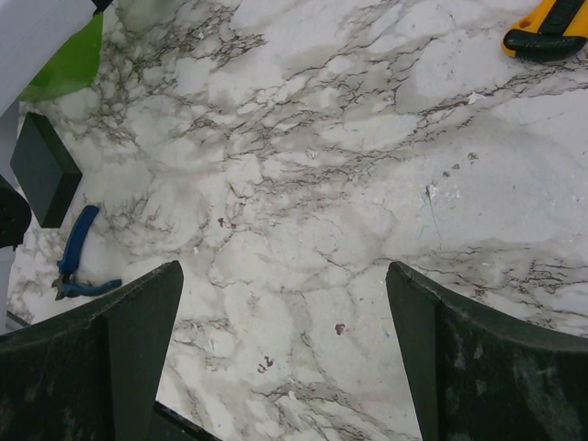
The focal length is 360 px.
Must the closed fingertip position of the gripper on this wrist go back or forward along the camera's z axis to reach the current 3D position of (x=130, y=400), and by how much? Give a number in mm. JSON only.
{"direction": "back", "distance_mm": 45}

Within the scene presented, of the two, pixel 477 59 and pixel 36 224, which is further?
pixel 36 224

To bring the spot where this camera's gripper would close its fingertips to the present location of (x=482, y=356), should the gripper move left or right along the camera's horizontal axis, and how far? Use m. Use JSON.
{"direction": "right", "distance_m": 0.043}

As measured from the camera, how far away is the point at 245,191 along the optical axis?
0.333m

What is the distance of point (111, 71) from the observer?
464 mm

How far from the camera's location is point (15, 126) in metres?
0.653

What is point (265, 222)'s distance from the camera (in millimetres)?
319

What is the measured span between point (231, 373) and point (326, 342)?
0.368ft

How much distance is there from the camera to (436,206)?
241 mm

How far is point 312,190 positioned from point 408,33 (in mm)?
133

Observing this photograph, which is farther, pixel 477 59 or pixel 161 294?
pixel 477 59

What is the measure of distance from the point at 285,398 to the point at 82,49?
485 mm

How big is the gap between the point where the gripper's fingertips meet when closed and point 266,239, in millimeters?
170

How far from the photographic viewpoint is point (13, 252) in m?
0.360

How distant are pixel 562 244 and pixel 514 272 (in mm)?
29

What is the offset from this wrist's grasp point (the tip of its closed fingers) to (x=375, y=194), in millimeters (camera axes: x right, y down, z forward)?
(63, -41, 116)

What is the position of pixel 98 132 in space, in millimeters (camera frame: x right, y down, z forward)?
(-265, -121, 478)

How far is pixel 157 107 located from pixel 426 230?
0.326 m

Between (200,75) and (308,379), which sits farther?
(200,75)

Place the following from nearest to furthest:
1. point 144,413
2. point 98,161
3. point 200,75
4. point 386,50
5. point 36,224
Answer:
point 144,413 → point 386,50 → point 200,75 → point 98,161 → point 36,224

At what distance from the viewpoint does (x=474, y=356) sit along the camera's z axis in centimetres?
7.4

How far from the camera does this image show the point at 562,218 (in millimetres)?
203

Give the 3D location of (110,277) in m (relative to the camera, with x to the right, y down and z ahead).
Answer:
(-0.236, 0.068, 0.453)

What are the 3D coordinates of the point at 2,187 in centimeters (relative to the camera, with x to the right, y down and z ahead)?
(-26.3, -3.2, 31.8)

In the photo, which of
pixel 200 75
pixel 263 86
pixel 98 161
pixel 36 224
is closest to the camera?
pixel 263 86

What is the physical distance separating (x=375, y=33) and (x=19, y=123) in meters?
0.650

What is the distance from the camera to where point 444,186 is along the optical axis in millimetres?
238
